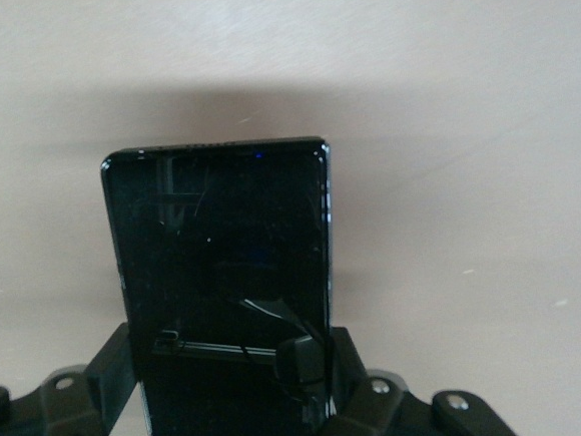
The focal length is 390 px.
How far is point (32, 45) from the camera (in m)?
0.162
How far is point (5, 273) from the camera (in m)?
0.193
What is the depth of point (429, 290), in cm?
19.8
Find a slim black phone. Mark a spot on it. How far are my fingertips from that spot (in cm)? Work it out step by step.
Where the fingertips would meet: at (237, 340), depth ≈ 16.4 cm
Slim black phone: at (221, 225), depth ≈ 12.1 cm
Ahead = object depth - fingertip depth = 12.1 - 16.4 = -4.3 cm
Right of the fingertips ≈ -0.2 cm
Down from the fingertips ≈ -5.2 cm
Distance = sqrt(ahead^2 + right^2 + down^2) = sqrt((-4.3)^2 + (-0.2)^2 + (-5.2)^2) = 6.8 cm
